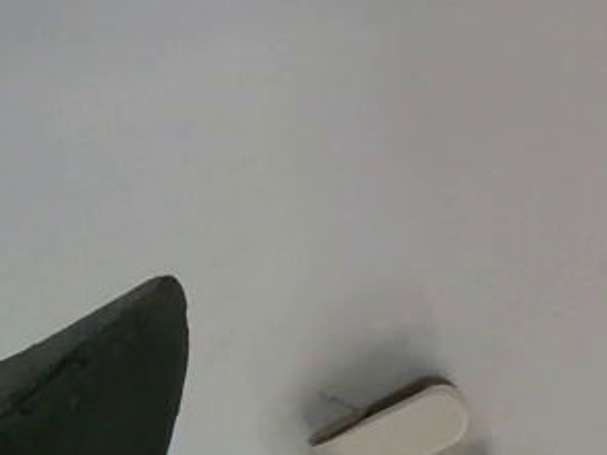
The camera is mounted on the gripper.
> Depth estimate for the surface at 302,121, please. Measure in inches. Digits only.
15.9
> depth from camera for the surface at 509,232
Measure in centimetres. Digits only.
39.6
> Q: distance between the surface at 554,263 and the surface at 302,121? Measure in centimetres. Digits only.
13.2
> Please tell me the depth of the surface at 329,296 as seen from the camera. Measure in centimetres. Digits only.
39.3
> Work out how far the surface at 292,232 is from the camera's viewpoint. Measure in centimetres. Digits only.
39.7
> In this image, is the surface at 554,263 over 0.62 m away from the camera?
no
